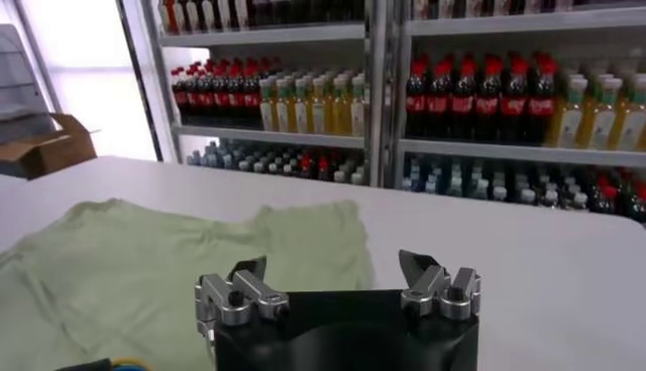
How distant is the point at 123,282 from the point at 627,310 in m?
0.590

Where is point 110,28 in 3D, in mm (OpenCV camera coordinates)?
(-1408, -1030, 2133)

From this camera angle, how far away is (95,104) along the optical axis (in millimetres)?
2474

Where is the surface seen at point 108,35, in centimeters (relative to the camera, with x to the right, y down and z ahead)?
(-144.0, -99.7, 216.1)

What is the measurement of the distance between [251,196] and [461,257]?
1.267 feet

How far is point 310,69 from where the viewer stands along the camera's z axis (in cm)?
140.0

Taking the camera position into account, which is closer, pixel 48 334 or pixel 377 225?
pixel 48 334

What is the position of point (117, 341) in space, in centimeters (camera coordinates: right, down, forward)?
(-22.0, 16.3, 34.5)

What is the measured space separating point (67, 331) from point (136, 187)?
390 millimetres

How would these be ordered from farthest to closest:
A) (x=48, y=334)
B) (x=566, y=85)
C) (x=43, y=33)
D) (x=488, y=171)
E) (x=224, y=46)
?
1. (x=43, y=33)
2. (x=224, y=46)
3. (x=488, y=171)
4. (x=566, y=85)
5. (x=48, y=334)

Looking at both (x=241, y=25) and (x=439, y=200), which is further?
(x=241, y=25)

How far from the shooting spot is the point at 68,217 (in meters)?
0.585

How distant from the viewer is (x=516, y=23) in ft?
2.897

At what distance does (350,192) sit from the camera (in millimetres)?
631

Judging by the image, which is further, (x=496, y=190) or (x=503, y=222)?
(x=496, y=190)

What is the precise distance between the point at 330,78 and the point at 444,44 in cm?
44.7

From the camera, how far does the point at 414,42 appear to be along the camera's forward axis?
4.122 feet

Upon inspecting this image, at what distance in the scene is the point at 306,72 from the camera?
52.63 inches

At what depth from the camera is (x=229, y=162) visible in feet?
4.684

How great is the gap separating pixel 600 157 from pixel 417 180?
51.9cm

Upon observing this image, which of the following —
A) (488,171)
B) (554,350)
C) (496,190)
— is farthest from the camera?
(488,171)

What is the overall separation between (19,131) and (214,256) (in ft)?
10.087

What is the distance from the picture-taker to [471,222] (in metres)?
0.518
